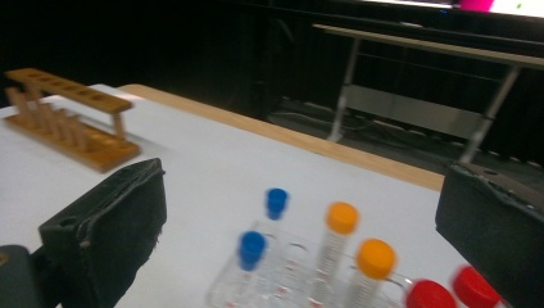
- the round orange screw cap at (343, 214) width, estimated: 1.8 centimetres
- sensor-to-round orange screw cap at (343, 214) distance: 18.0 centimetres
